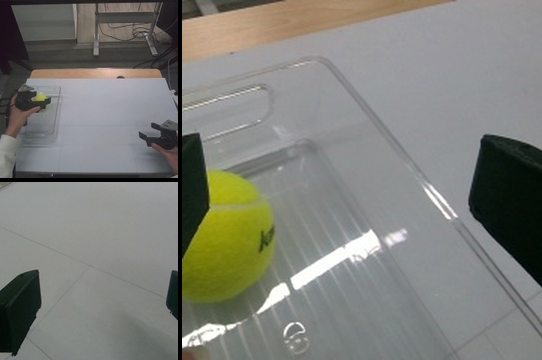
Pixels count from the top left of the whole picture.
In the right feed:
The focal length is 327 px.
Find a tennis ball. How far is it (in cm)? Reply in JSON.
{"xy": [230, 243], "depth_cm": 14.5}
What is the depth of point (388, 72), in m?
0.314
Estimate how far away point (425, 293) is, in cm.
19.9
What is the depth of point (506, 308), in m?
0.200
